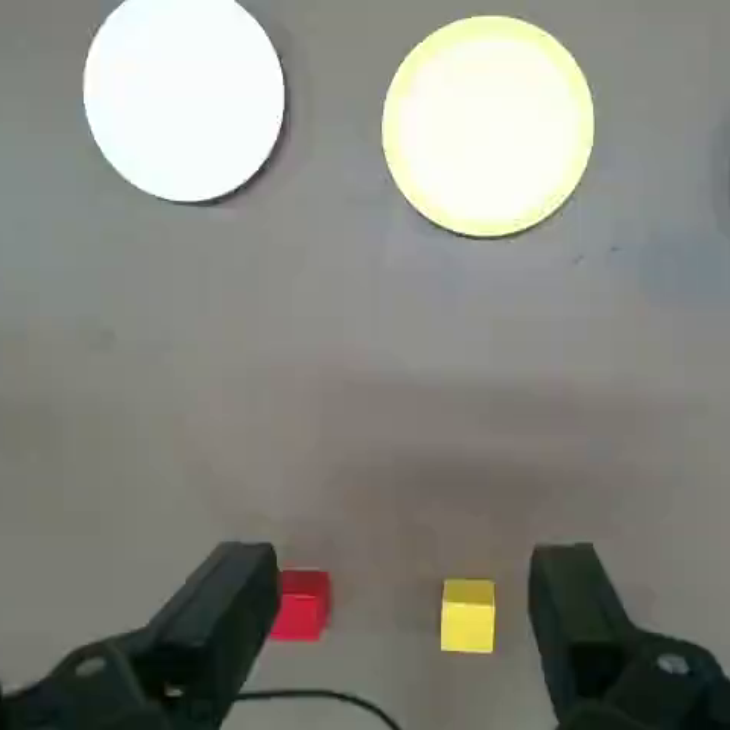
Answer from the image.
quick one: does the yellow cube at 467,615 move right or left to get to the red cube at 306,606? Left.
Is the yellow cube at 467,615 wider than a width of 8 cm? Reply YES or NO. NO.
